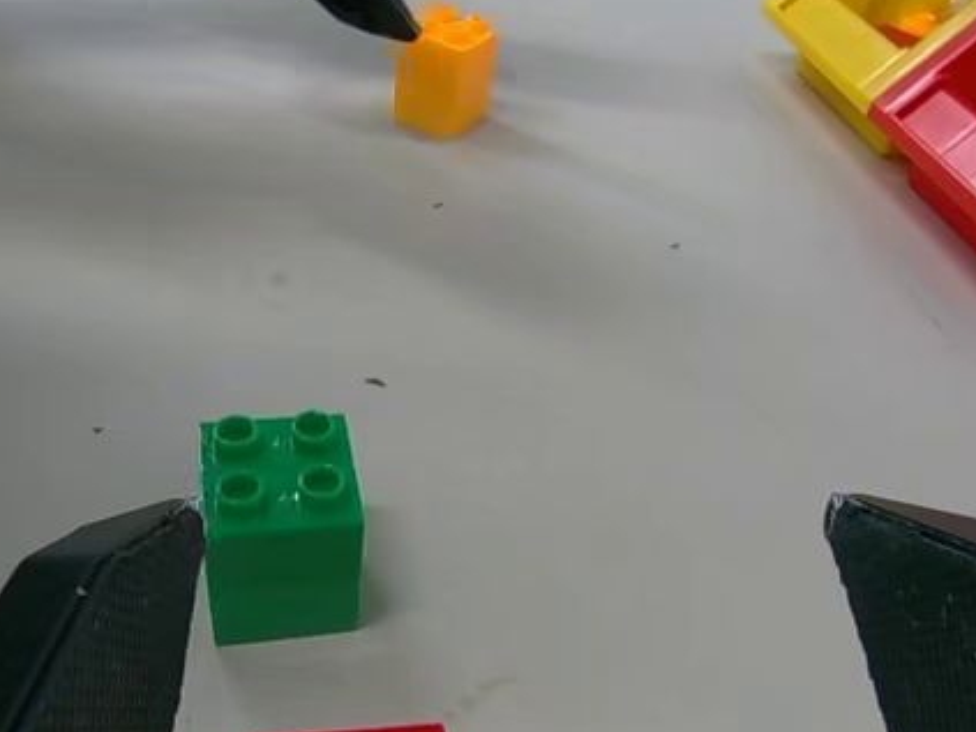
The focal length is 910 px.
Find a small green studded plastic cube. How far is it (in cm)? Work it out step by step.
Pixel: (282, 486)
Endpoints: (277, 418), (290, 635)
Size in pixels = √((290 − 277)² + (635 − 418)²) = 217 px
True size ≈ 4.6 cm
Depth = focal length × true size ÷ size in pixels = 910 × 4.6 ÷ 217 = 19.3 cm
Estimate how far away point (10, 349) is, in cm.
24.4
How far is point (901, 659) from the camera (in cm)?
8.8
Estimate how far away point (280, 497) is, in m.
0.179
